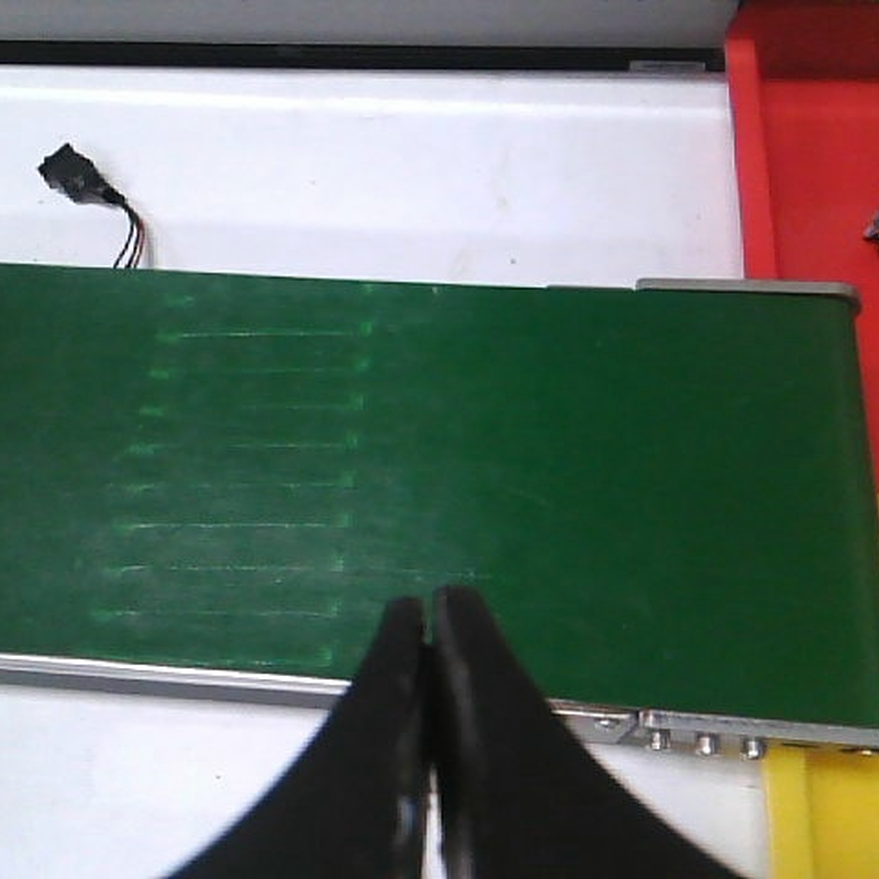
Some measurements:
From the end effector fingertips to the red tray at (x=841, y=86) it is 43 cm.
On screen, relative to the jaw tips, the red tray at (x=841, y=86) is higher.
